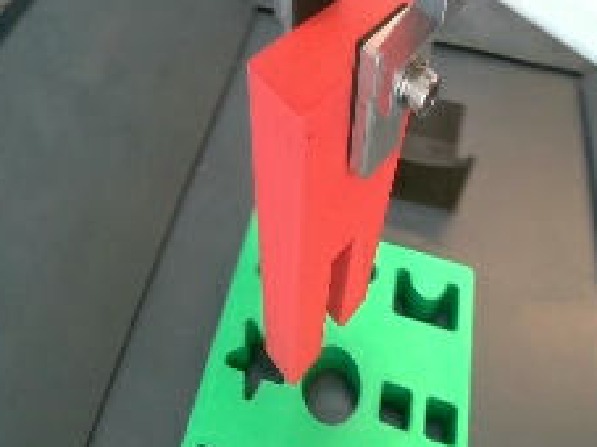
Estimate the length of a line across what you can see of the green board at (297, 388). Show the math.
Physical size ~ 23.2 cm
Endpoints: (204, 374), (468, 416)
Size in pixels = sqrt((468 - 204)**2 + (416 - 374)**2) = 267 px
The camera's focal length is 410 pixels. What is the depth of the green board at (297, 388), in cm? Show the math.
Depth = focal length * physical size / size in pixels = 410 * 23.2 / 267 = 35.6 cm
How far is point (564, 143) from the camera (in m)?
0.547
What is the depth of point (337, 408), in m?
0.398
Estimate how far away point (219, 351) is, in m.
0.375
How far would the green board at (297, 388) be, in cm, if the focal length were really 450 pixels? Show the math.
Depth = focal length * physical size / size in pixels = 450 * 23.2 / 267 = 39.1 cm
